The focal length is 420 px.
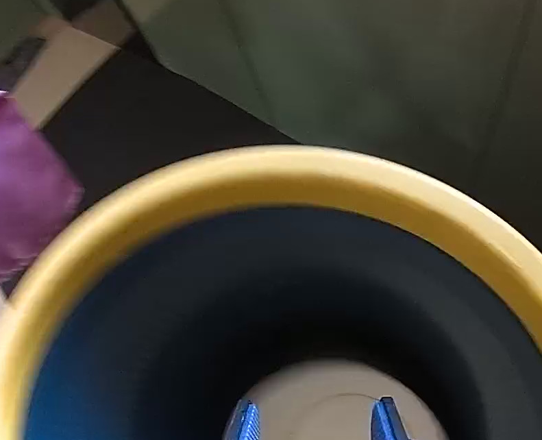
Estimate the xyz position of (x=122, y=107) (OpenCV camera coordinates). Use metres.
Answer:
(-0.401, -0.321, 1.082)

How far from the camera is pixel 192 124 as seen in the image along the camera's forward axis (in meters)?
0.977

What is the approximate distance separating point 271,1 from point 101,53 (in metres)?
0.988

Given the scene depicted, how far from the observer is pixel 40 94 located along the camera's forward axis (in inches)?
49.89

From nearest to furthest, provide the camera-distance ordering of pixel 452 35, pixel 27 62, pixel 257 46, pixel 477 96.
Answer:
pixel 452 35 < pixel 477 96 < pixel 257 46 < pixel 27 62

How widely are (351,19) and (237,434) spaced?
415 millimetres

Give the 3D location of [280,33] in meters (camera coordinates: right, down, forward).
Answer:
(0.008, -0.250, 0.525)

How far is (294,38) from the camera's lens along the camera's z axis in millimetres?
513

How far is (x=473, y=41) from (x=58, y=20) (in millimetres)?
1649

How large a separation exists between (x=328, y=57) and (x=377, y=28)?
0.385 ft

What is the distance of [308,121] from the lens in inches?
27.83

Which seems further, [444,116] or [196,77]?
[196,77]

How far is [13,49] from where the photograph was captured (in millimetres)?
1371

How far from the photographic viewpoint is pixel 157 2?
2.276ft

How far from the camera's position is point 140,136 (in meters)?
1.013

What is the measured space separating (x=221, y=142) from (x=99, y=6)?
0.510 m

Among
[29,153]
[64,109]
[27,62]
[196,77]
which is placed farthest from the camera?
[27,62]

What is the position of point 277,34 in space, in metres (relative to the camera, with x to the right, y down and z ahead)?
(0.004, -0.252, 0.533)

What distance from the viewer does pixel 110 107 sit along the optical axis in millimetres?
1099

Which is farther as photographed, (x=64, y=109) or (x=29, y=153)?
(x=64, y=109)

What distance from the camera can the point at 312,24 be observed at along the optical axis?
458 mm

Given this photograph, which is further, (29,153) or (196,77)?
(196,77)

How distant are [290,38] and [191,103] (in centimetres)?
53.5
